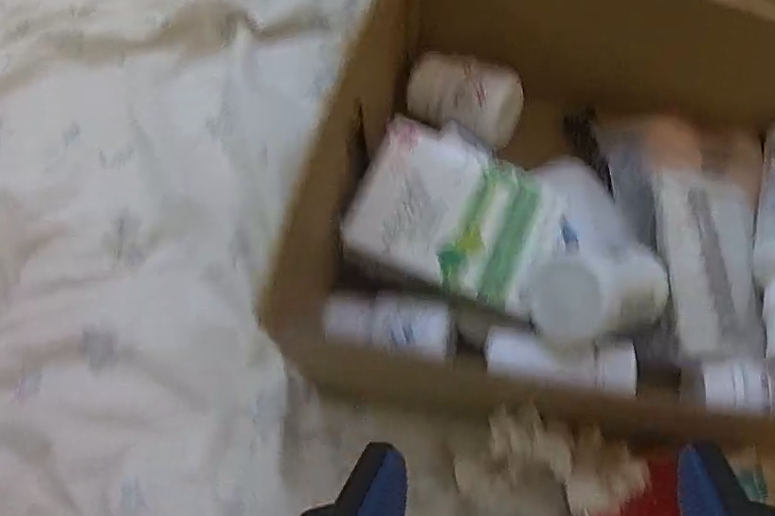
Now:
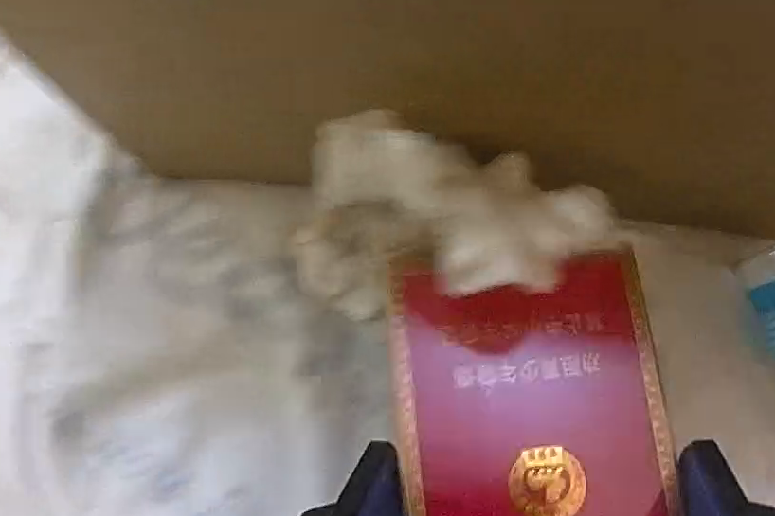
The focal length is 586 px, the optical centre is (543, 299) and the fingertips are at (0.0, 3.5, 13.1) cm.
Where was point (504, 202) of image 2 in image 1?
[596, 463]
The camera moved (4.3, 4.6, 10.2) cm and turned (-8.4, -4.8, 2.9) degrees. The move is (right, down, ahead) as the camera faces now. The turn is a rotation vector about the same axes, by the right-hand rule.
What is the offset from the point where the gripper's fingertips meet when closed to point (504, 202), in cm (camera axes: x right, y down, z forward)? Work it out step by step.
Same point in image 1: (596, 463)
Lens distortion: small
Without the rotation = (596, 463) rotated by (8.4, 4.8, -2.9) degrees = (650, 371)
Shift in y = 371 - 202 = 169 px
Pixels from centre = 371 - 299 = 72 px
Depth = (focal length * move down - pixels from centre * move ahead) / shift = (586 * 4.6 - 72 * 10.2) / 169 = (2695.6 - 734.4) / 169 = 1961.2 / 169 = 11.6 cm
Right of the camera = (x - centre x) * depth / focal length = (504 - 543) * 11.6 / 586 = -0.8 cm
Down from the camera = (y - centre y) * depth / focal length = (202 - 299) * 11.6 / 586 = -1.9 cm
Offset = (right, down, depth) - fingertips = (-0.8, -1.9, 11.6) - (0.0, 3.5, 13.1) = (-0.8, -5.4, -1.5) cm
Would the fingertips close on that exact spot? no
